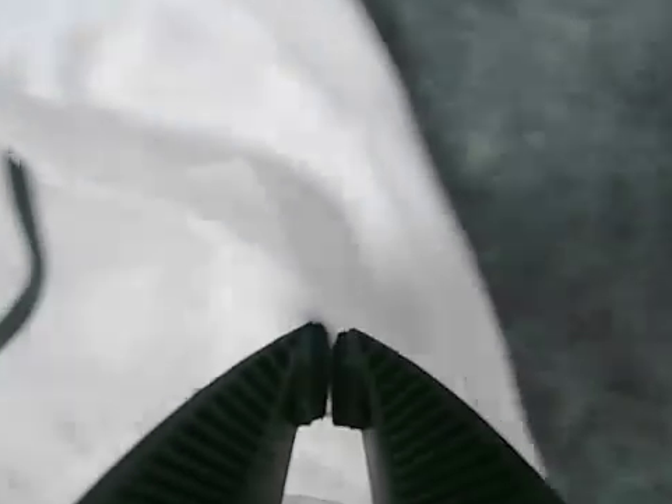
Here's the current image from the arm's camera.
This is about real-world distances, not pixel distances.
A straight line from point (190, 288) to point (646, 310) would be 11.5 centimeters long.
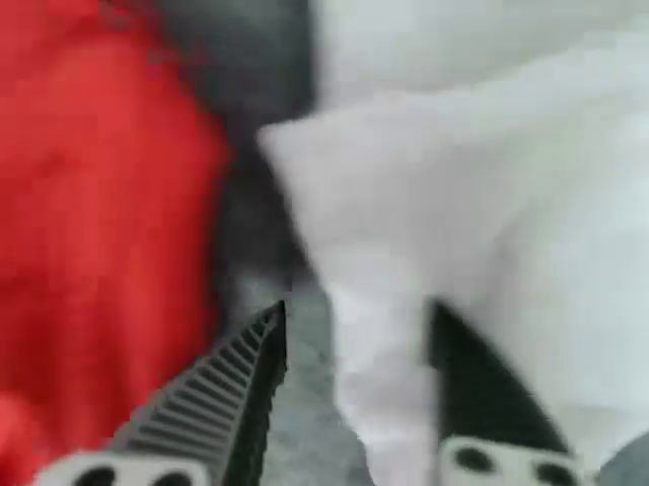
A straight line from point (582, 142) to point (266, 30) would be 8.0 centimeters long.
